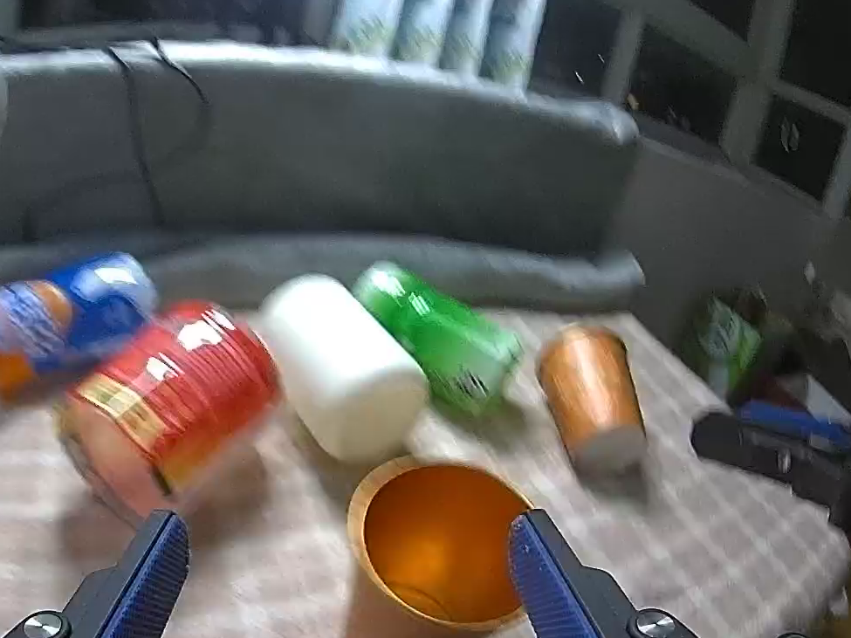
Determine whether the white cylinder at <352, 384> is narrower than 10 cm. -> yes
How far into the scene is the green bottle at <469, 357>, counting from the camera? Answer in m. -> 0.340
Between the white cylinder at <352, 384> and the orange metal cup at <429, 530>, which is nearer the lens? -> orange metal cup
